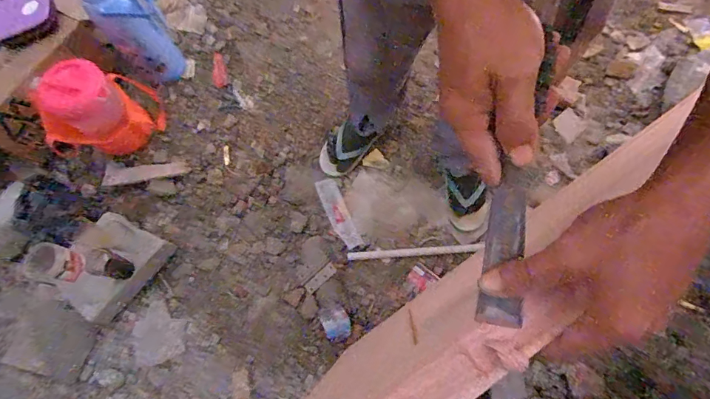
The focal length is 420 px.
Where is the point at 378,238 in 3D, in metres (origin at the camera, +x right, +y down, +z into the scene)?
(0.060, 0.100, 1.066)

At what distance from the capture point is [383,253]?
3.461 feet

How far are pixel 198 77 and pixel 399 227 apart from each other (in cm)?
71.3

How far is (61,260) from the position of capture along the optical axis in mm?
925

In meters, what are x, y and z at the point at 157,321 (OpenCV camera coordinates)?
(-0.480, 0.295, 1.009)

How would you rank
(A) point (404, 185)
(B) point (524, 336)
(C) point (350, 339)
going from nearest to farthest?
1. (B) point (524, 336)
2. (C) point (350, 339)
3. (A) point (404, 185)

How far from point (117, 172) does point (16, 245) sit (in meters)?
0.302

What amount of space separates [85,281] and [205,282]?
0.261 metres

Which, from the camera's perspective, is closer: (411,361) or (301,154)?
(411,361)

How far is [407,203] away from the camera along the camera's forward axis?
107.9 cm

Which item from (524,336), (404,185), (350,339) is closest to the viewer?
(524,336)

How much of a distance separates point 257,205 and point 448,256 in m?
0.514

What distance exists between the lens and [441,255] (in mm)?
1033

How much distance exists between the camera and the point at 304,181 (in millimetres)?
1109

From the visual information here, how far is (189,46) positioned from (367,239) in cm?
78.1

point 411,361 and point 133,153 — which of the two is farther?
point 133,153

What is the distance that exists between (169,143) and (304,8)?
0.567 m

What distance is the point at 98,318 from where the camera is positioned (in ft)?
3.214

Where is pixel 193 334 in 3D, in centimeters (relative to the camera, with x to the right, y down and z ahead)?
(-39.3, 32.8, 101.1)

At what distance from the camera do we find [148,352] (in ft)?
3.247

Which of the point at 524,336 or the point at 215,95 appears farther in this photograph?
the point at 215,95

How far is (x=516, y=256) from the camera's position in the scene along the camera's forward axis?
28.2cm

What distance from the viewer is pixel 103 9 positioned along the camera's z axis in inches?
37.17
